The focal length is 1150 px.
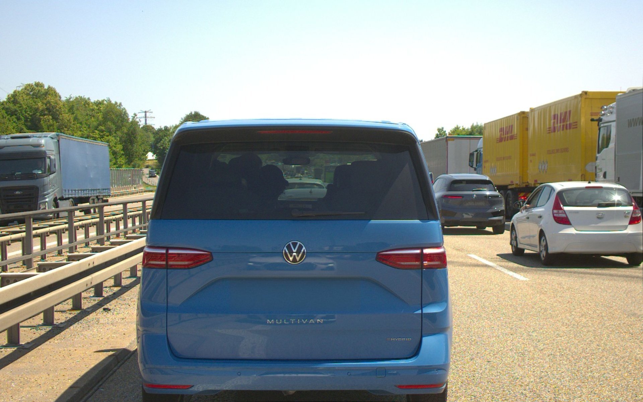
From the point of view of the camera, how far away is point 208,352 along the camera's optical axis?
20.8 feet

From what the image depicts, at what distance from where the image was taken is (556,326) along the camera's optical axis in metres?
11.9

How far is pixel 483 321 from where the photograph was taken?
40.3 feet

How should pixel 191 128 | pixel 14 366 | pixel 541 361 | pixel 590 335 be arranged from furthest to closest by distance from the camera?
pixel 590 335, pixel 541 361, pixel 14 366, pixel 191 128

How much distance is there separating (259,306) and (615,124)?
25279 millimetres

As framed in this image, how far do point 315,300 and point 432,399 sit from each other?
0.85 meters

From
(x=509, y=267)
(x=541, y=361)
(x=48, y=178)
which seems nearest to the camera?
(x=541, y=361)

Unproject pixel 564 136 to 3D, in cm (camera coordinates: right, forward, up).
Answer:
(775, 3620, 188)

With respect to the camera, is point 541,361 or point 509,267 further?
point 509,267

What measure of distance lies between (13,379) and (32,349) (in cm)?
132

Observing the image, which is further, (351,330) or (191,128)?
(191,128)

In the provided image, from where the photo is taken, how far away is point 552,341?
10.8 m

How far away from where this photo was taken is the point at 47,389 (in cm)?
787

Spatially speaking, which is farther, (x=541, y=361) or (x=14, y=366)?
(x=541, y=361)

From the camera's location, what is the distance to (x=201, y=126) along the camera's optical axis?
21.6 feet

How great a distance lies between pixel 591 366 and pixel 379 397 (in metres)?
3.65

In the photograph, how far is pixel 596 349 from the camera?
1041 centimetres

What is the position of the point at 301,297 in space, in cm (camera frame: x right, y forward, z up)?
(-10, 635, -55)

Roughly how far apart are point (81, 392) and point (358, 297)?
95.3 inches

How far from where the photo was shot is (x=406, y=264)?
633 centimetres

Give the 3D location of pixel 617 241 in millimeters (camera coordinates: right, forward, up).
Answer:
(5030, 19341, -751)

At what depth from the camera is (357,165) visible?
645cm

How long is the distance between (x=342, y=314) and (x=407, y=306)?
37cm
